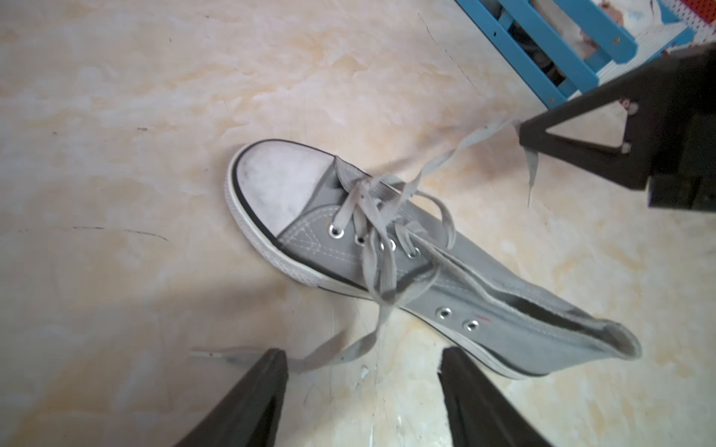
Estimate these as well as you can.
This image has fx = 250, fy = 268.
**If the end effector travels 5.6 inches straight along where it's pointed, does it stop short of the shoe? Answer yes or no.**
No.

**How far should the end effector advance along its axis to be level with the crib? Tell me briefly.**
Approx. 11.1 inches.

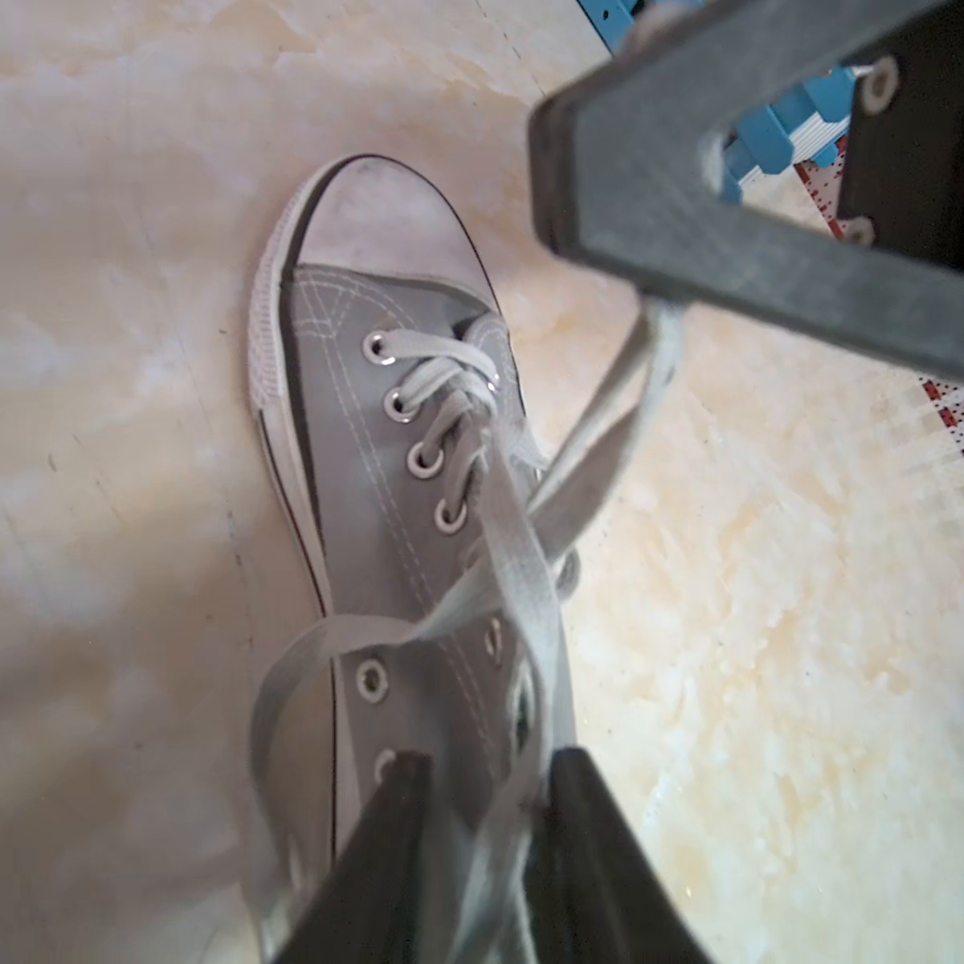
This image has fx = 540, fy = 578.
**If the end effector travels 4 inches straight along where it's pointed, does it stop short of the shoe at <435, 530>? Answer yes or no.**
No.

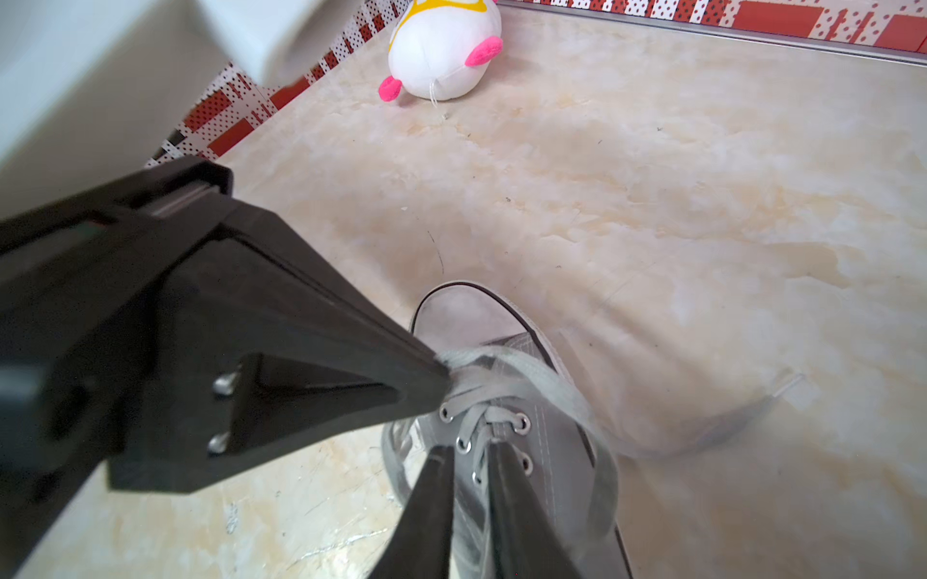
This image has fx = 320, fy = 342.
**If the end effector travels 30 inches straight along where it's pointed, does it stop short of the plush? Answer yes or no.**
No.

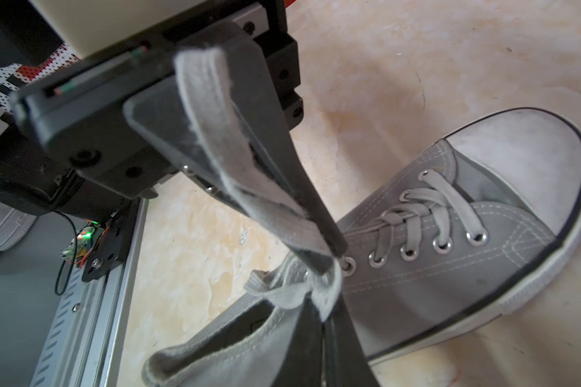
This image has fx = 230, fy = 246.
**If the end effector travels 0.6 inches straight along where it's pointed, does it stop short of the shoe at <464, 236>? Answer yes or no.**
Yes.

